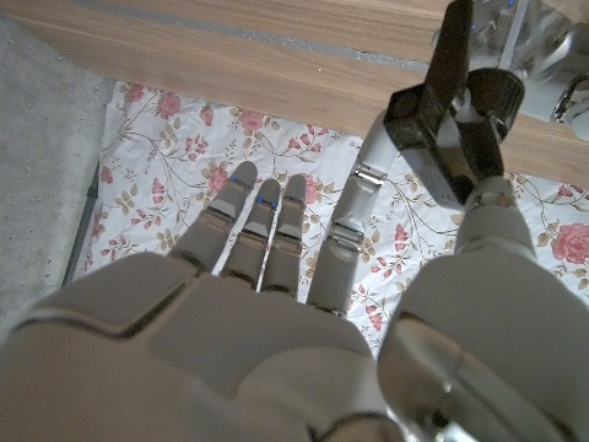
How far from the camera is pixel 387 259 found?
0.599 m

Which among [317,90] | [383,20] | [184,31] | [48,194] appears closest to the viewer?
[383,20]

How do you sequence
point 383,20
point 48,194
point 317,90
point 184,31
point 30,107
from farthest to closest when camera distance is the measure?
point 48,194 → point 30,107 → point 317,90 → point 184,31 → point 383,20

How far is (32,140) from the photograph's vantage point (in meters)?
0.605

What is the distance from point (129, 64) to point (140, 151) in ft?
0.577

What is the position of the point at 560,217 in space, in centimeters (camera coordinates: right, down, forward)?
(55.6, -0.5, 54.6)

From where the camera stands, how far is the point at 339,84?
0.423 metres

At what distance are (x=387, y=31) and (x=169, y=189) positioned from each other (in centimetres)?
56.4

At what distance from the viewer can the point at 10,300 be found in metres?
0.640

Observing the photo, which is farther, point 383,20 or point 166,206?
point 166,206

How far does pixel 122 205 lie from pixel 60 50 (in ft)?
1.022

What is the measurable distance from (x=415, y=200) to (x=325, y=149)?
0.225m

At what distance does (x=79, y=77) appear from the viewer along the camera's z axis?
666mm

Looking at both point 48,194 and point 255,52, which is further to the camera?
point 48,194

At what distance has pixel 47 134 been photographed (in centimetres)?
62.9

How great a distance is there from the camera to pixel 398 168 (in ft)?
1.967

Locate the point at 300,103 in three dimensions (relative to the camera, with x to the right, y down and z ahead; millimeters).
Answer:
(13, -207, 531)

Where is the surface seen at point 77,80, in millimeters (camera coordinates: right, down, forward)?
(-499, -299, 665)

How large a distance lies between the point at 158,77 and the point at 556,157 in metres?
0.771

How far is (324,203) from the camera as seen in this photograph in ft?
2.035

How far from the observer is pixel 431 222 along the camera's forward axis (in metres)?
0.586

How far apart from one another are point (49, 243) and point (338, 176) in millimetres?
713
